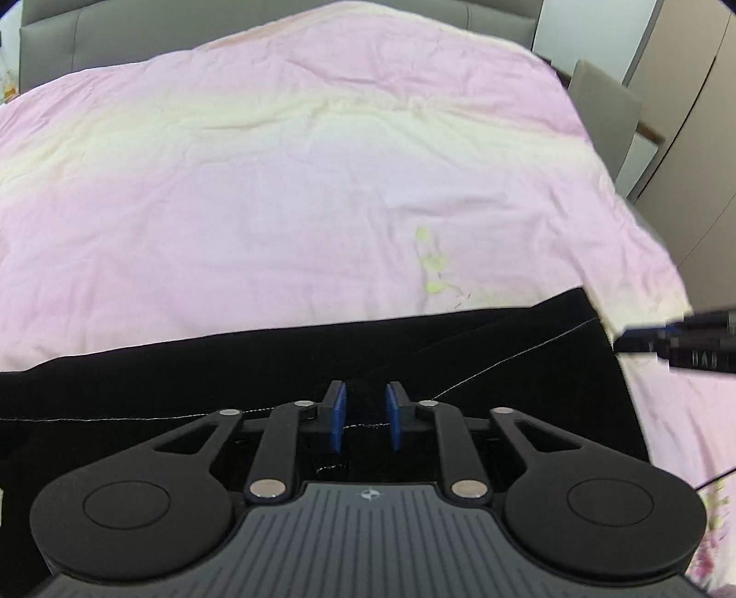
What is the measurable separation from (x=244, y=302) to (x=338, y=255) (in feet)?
0.31

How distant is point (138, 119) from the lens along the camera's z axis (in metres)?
0.39

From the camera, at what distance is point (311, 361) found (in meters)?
0.23

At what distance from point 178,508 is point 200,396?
171 mm

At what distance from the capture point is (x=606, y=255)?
39.2cm

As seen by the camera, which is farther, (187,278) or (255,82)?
(255,82)

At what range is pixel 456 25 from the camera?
32.13 inches

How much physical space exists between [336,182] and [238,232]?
130 mm

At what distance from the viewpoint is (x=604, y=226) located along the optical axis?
42.2 cm

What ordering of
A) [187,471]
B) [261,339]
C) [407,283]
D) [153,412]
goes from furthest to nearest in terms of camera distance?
[407,283] > [261,339] > [153,412] > [187,471]

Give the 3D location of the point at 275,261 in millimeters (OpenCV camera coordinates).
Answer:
(-84, -41, 287)

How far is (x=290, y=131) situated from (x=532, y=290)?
0.37 meters

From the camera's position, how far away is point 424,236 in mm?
344

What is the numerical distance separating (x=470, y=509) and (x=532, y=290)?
0.32 metres

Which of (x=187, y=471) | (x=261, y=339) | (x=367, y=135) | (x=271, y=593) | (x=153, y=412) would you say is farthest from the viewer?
(x=367, y=135)

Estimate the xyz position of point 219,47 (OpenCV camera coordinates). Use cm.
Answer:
(-37.6, -64.7, 59.8)

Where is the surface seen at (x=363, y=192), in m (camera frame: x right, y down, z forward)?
(-0.009, -0.129, 0.365)

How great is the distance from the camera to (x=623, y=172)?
3.957 feet

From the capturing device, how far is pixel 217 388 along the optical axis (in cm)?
20.7

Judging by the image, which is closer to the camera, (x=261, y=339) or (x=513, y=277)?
(x=261, y=339)

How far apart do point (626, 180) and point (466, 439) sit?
1825 millimetres

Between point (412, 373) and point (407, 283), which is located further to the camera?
point (407, 283)

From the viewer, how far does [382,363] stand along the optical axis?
0.800ft
